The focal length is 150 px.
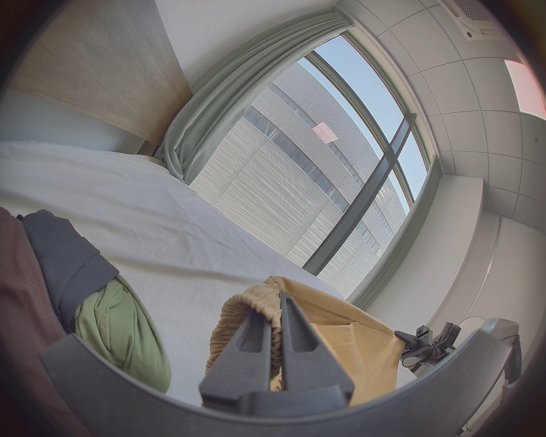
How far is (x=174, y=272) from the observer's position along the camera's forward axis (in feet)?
0.819

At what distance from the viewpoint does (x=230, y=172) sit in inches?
41.28

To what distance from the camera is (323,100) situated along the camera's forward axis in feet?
3.574

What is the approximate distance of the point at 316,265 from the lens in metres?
1.358

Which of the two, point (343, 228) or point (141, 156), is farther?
point (343, 228)

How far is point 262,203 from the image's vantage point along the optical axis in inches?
46.38

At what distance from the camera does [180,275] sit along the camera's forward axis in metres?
0.256

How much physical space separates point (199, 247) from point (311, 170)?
111.6 centimetres

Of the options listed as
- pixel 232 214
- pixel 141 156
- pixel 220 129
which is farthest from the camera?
pixel 232 214

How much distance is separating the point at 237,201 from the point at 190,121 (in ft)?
2.093

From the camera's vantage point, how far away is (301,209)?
4.233ft

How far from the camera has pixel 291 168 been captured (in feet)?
3.839

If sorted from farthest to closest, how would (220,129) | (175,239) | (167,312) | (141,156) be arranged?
1. (220,129)
2. (141,156)
3. (175,239)
4. (167,312)

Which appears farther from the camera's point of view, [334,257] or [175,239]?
[334,257]

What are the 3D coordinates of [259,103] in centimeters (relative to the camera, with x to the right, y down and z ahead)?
(-9.6, -88.8, 96.4)

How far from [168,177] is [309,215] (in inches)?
44.29

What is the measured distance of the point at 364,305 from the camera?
153.6 centimetres

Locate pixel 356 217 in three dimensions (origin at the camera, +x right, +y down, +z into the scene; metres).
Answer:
(0.827, -0.009, 1.319)

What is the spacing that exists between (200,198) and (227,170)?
312 mm

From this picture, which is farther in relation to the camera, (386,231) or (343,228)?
(386,231)

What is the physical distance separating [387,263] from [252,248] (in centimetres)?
172.3

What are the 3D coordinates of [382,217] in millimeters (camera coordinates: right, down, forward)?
(1314, -18, 1504)

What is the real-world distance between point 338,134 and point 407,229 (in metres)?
1.488
